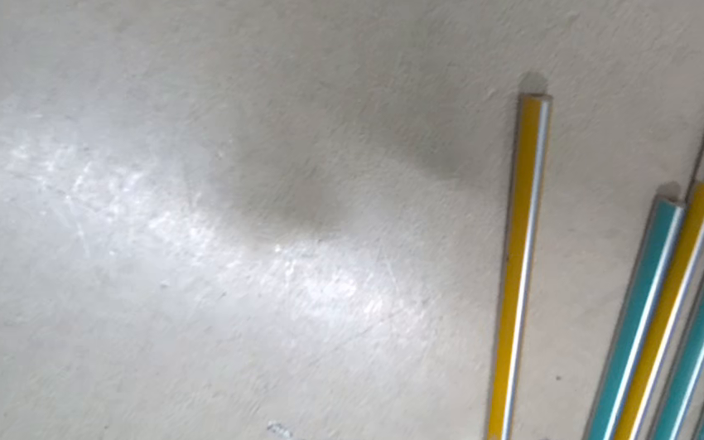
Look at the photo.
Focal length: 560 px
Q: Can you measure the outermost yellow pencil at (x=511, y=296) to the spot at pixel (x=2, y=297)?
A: 11.1 centimeters
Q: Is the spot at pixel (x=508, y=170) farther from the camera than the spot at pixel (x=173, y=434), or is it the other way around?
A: the spot at pixel (x=173, y=434)
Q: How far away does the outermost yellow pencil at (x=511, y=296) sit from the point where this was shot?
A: 13.9 centimeters
